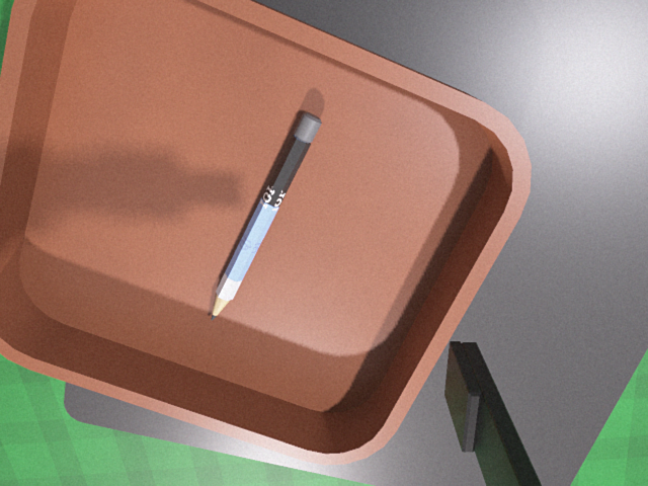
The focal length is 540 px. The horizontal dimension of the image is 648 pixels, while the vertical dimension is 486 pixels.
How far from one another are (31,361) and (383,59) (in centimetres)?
18.3

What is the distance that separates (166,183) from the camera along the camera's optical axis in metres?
0.222

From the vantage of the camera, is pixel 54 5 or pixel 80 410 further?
pixel 80 410

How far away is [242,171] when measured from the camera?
0.219 metres

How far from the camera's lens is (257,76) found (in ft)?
0.673

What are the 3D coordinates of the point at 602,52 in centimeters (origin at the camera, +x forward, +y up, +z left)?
(20.2, 7.1, -10.4)

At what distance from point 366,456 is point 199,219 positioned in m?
0.125

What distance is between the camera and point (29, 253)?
0.235 m

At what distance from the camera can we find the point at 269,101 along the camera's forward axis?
208 millimetres

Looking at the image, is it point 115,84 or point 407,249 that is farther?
point 407,249

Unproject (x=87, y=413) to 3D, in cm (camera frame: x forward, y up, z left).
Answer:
(27.1, -8.5, 11.8)

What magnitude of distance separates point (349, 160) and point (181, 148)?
2.64 inches

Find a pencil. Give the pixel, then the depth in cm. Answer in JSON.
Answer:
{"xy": [266, 209], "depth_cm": 21.7}

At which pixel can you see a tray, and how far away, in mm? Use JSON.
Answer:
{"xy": [178, 186], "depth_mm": 222}

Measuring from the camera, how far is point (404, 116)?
0.209m

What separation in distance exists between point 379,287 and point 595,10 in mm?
134

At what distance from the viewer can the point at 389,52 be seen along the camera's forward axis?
0.204 meters

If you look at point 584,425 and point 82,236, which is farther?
point 584,425

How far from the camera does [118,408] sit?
10.59 inches
